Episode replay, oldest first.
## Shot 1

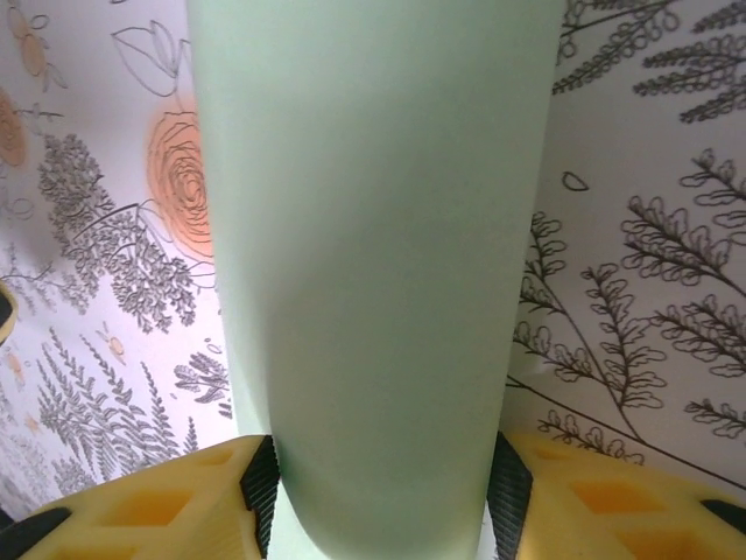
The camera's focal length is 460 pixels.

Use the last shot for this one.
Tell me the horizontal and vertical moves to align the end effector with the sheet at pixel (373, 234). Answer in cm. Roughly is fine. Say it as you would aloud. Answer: zero centimetres left / five centimetres up
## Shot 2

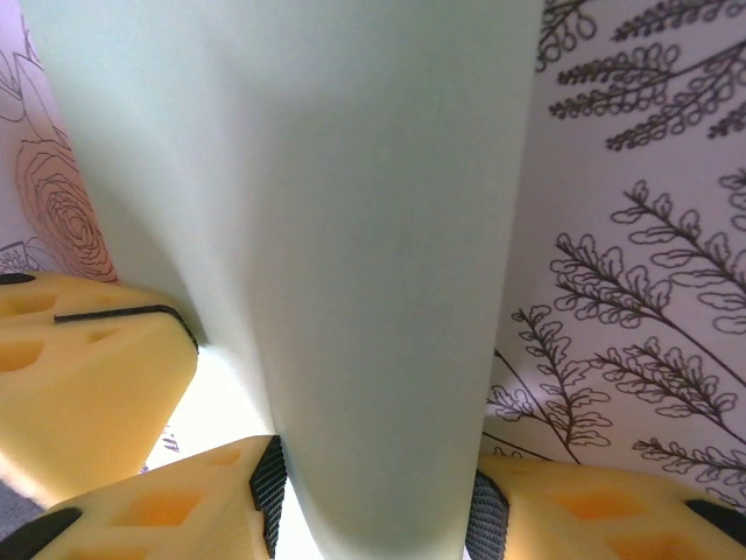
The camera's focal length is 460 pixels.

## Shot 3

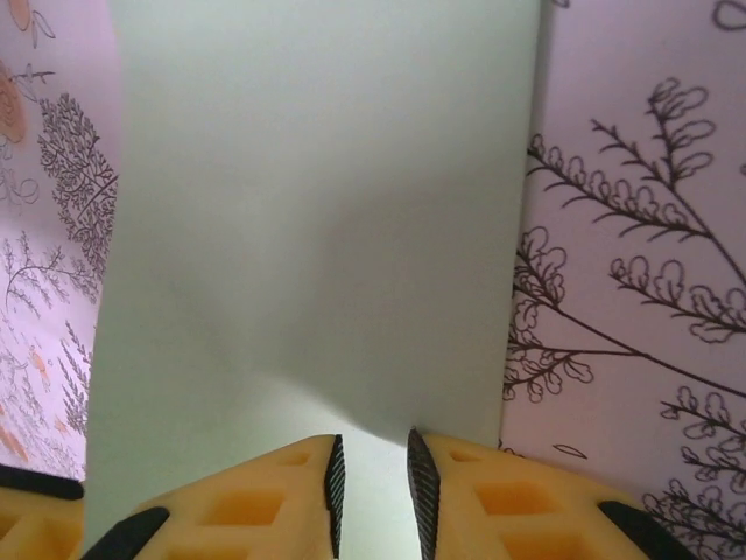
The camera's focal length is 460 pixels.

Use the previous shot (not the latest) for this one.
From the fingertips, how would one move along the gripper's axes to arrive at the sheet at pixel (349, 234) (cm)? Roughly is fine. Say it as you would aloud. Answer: one centimetre left / five centimetres up / one centimetre back
